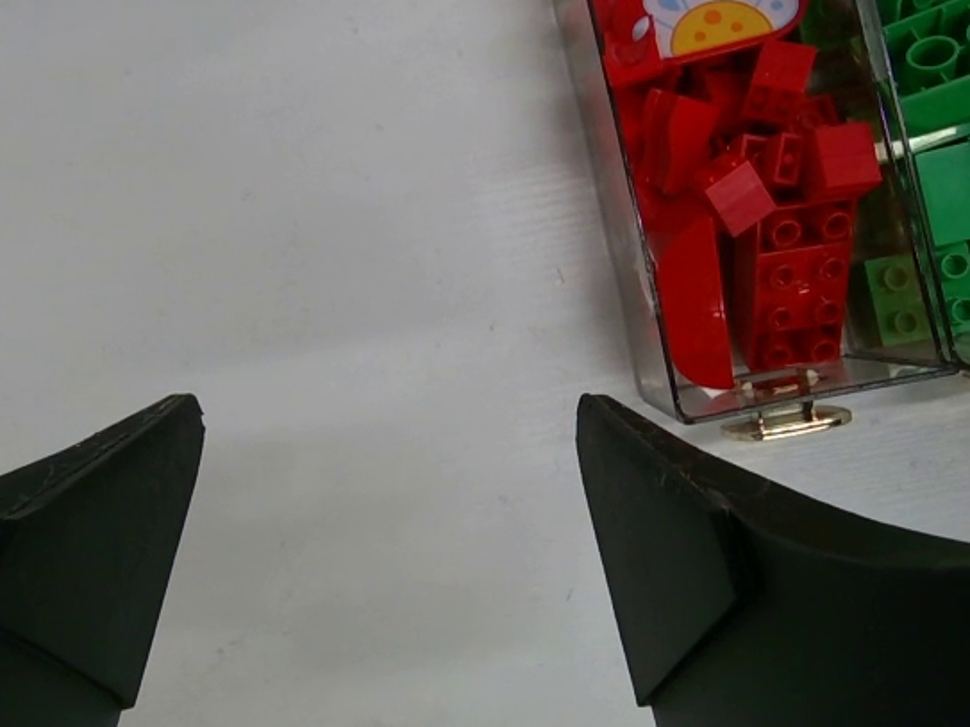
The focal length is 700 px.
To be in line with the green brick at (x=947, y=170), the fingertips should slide 18.3 centimeters to the right.
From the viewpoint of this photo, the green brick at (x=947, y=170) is 22.7 centimeters away.
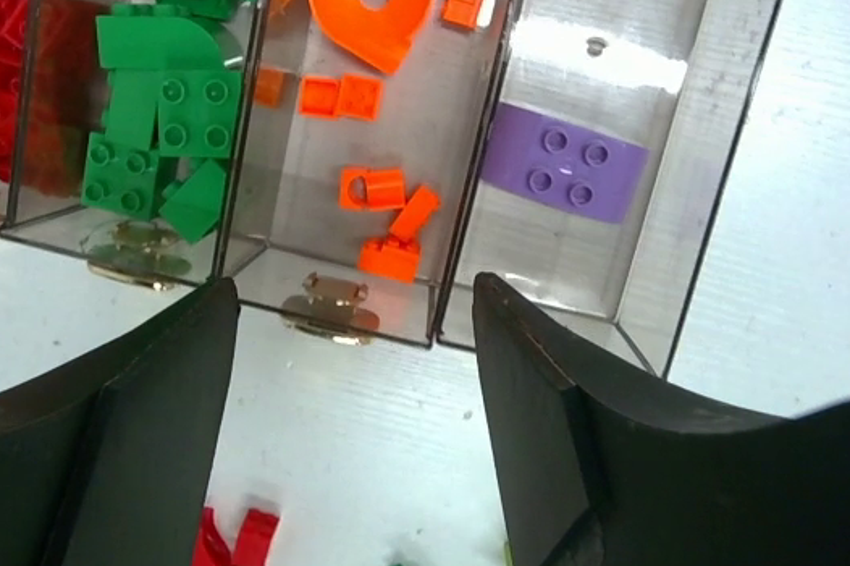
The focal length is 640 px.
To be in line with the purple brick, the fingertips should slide 7.0 centimeters to the right.
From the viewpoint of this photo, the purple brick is 24.2 centimeters away.
